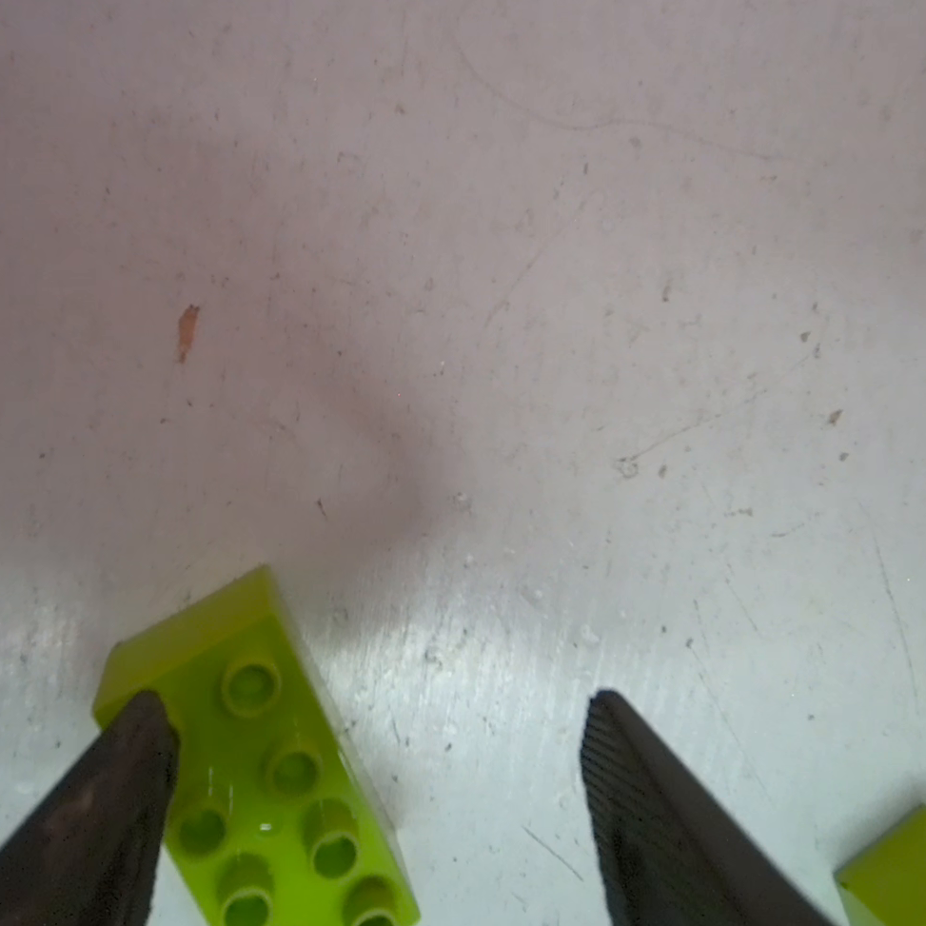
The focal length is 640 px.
- Sharing only one half of the picture, right or left, which half would mostly show the green lego at (925,888)?
= right
- Which direction, left or right, do you sweep the green lego at (925,888) to get it closer to the gripper, as the camera sees it?
= left
